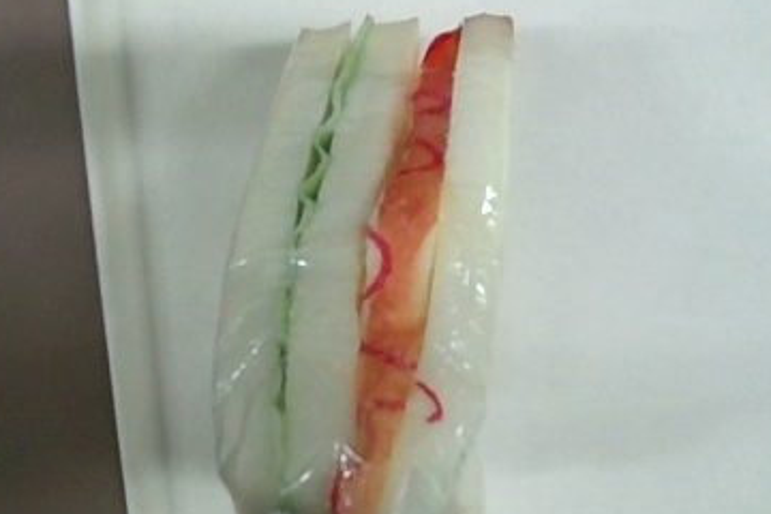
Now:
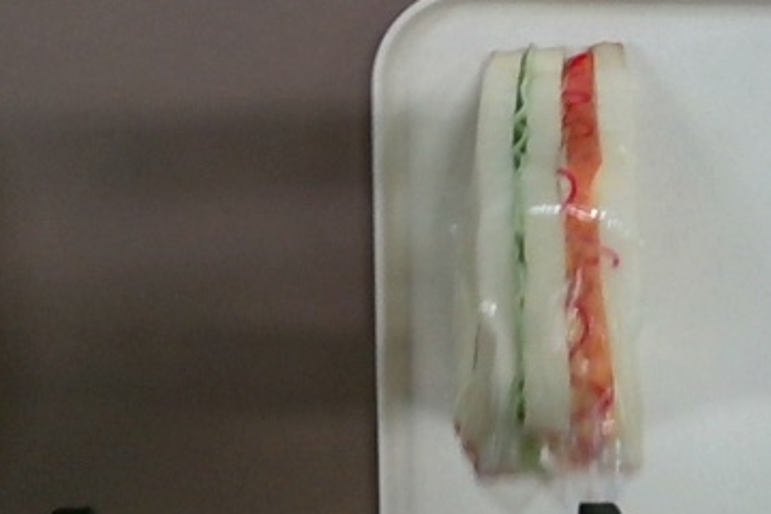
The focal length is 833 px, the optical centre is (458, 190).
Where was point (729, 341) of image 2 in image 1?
[533, 227]
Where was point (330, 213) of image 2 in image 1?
[24, 83]
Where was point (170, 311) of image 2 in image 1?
out of view
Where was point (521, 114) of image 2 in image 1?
moved
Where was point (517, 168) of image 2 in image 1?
moved
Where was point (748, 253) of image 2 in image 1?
[552, 121]
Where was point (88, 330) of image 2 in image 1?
out of view
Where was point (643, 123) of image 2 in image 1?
out of view
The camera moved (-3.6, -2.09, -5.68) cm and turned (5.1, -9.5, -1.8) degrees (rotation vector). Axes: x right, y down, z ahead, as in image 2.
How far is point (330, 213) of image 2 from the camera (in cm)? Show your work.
Match in image 1: (24, 83)
Lens distortion: small
Without the rotation = (24, 83) rotated by (-5.1, 9.5, 1.8) degrees = (192, 152)
Shift in x = 192 - 330 = -138 px
Pixels from centre = 192 - 458 = -266 px
Depth = (focal length * move right - pixels from centre * move ahead) / shift = (833 * (-3.6) - (-266) * (-5.68)) / (-138) = (-2998.8 - 1510.88) / (-138) = -4509.68 / (-138) = 32.7 cm
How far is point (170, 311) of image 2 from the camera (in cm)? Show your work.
Match in image 1: out of view, so can't triangulate
Estimated depth ~ 33.3 cm
